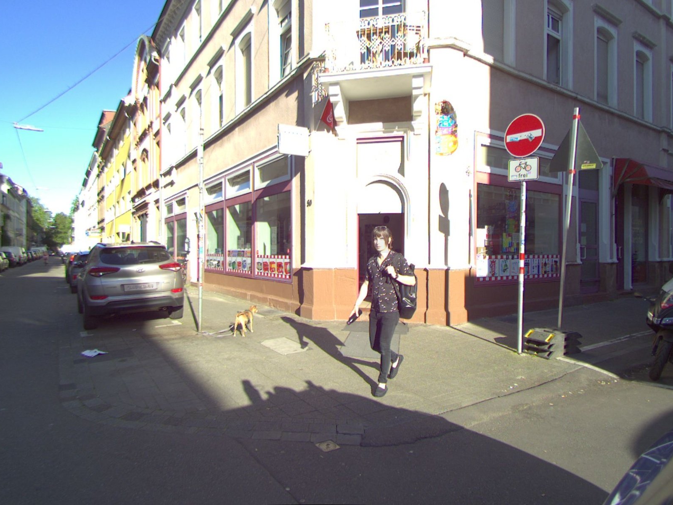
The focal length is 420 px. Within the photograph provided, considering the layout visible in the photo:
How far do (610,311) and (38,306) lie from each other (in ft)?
48.1

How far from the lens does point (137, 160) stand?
26.7m

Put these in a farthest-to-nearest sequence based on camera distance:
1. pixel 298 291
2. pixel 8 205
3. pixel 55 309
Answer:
pixel 8 205 → pixel 55 309 → pixel 298 291

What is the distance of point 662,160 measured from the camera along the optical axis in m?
13.6

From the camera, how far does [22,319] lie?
30.5 ft

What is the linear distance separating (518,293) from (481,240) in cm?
158

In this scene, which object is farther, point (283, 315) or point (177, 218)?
point (177, 218)

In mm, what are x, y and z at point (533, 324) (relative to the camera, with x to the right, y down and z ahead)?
(3683, 1293, 7989)

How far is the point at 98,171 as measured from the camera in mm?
50174

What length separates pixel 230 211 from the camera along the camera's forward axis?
12.9m

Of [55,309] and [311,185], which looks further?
[55,309]

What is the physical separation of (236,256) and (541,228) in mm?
8291

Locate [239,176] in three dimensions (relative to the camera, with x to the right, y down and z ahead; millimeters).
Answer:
(-2965, -2231, 12572)

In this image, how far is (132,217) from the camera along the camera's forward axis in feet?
94.0

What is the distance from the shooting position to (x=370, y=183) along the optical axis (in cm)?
842

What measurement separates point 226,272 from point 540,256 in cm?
868

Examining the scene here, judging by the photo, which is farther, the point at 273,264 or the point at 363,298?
the point at 273,264

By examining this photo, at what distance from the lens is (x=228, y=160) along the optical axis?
12.7 m

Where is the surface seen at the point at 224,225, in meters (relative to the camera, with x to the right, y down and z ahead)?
(-3.53, -0.83, 12.94)

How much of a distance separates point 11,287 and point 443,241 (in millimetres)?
19094

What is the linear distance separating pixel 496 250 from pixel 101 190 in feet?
167

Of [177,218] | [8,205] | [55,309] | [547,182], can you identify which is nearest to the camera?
[547,182]

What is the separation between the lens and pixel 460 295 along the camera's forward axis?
8.03 m
